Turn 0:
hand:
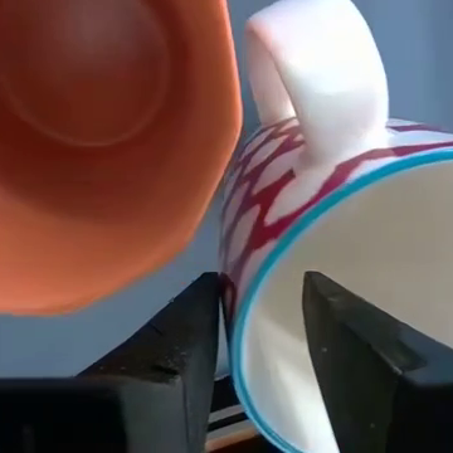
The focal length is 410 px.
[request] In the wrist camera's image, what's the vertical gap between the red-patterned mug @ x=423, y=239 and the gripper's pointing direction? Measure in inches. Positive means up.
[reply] +0.4
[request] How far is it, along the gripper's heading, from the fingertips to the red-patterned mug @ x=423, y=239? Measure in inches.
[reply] 0.6
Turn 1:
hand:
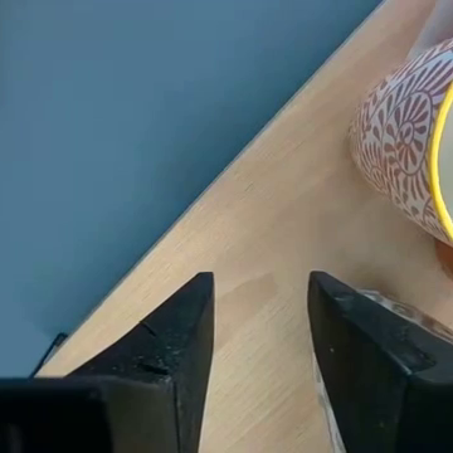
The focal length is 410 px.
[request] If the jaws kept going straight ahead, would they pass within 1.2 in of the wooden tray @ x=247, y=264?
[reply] Nope
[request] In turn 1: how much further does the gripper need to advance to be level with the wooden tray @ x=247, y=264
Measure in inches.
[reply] 4.9
